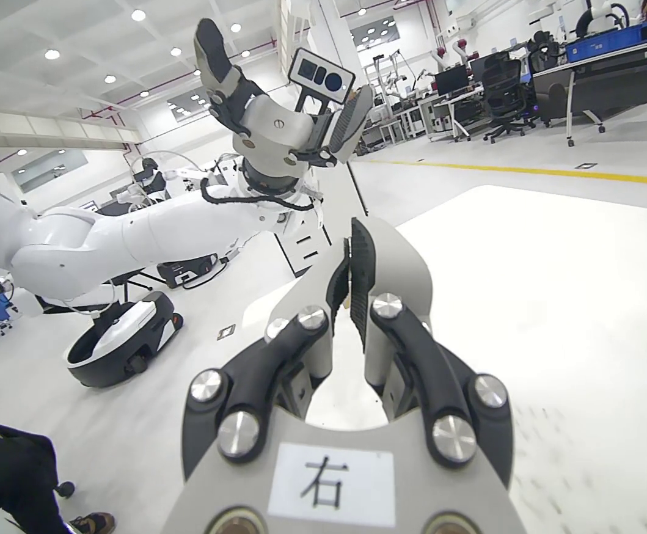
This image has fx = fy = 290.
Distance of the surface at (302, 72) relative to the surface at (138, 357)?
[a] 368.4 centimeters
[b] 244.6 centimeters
[b]
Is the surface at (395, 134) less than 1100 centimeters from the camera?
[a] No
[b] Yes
[b]
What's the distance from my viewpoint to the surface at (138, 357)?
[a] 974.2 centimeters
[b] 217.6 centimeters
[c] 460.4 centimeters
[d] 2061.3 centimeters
[b]
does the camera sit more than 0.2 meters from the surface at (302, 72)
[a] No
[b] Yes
[b]
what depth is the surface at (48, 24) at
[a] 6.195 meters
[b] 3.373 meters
[b]
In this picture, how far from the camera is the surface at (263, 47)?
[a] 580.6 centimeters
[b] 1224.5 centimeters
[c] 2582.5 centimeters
[a]
